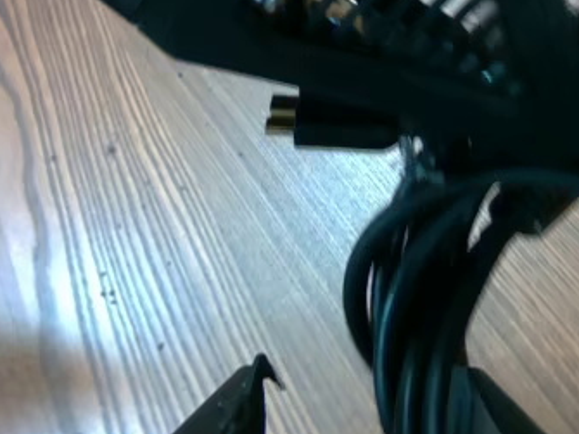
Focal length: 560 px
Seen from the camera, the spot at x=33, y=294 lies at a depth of 0.43m.
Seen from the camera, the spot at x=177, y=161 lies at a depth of 0.43m.
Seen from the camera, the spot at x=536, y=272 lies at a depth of 0.30m.
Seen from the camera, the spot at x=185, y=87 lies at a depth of 0.45m.
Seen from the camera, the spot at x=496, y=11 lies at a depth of 0.09m.
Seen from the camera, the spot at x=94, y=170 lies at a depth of 0.45m.
